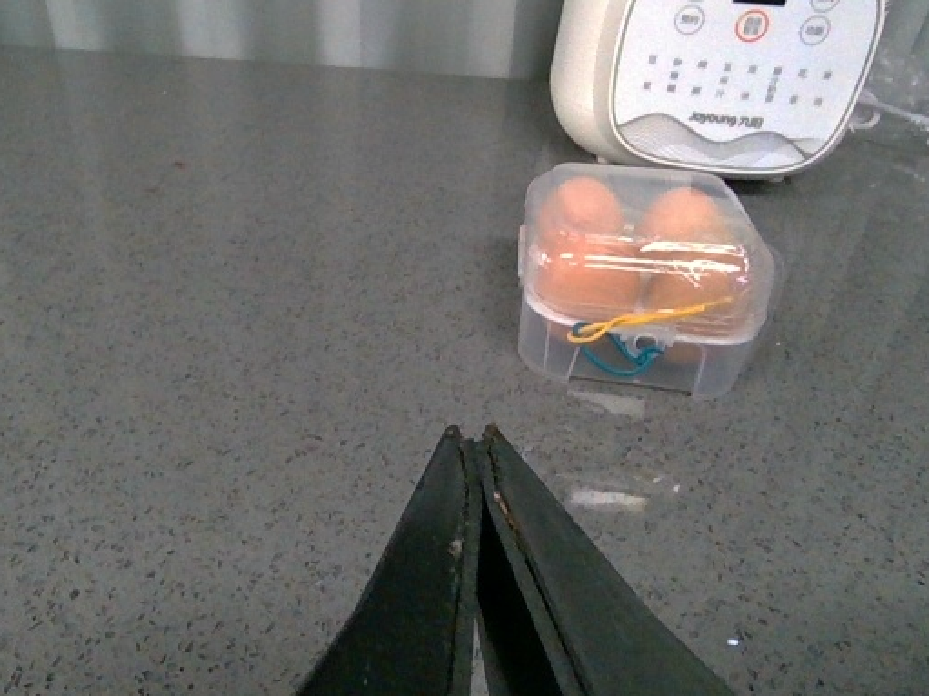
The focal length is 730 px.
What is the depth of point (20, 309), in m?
0.35
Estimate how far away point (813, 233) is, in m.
0.47
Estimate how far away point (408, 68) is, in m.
0.76
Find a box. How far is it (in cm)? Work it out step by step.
Position in the image: (644, 262)
Edge pixels: (518, 263), (771, 293)
Span in the image = sqrt((771 - 518)^2 + (293 - 263)^2) = 255 px
True span: about 10.3 cm
Distance from the camera = focal length * true span / span in the image = 730 * 10.3 / 255 = 29.5 cm
